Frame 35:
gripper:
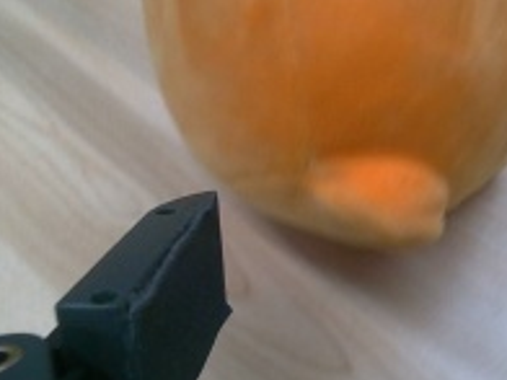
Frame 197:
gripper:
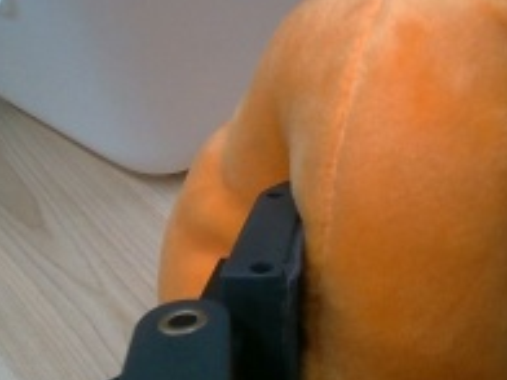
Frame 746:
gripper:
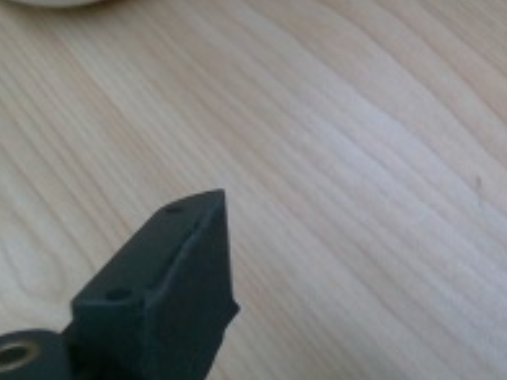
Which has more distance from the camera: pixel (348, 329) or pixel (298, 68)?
pixel (298, 68)
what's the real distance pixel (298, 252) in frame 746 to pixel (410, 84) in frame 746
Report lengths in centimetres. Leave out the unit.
6.7
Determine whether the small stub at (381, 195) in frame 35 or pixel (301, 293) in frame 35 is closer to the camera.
small stub at (381, 195) in frame 35
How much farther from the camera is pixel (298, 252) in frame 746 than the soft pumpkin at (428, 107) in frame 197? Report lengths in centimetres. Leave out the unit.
7.6
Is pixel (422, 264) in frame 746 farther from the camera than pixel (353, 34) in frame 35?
Yep.
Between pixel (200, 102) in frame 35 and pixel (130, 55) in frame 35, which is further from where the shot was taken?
pixel (130, 55) in frame 35
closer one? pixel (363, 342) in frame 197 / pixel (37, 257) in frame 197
pixel (363, 342) in frame 197
